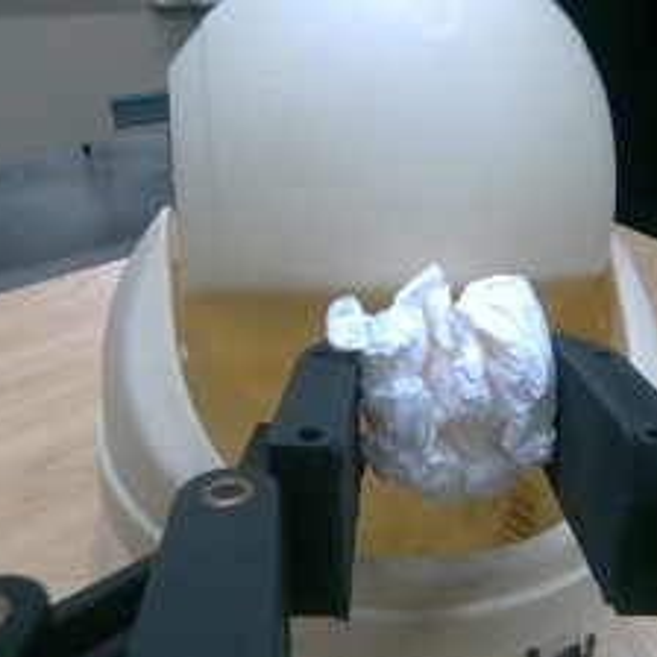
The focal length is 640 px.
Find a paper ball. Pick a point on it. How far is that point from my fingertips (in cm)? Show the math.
Where the fingertips would meet: at (441, 394), depth ≈ 11.4 cm
Paper ball: at (450, 379), depth ≈ 9.1 cm
Forward = object depth - fingertip depth = 9.1 - 11.4 = -2.3 cm
Right of the fingertips ≈ -0.1 cm
Down from the fingertips ≈ -0.4 cm
Straight-line distance = √(forward² + right² + down²) = √((-2.3)² + (-0.1)² + (-0.4)²) = 2.3 cm
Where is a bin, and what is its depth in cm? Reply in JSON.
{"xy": [397, 162], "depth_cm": 11.6}
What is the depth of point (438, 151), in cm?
11.7
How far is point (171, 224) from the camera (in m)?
0.127
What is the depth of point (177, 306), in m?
0.121
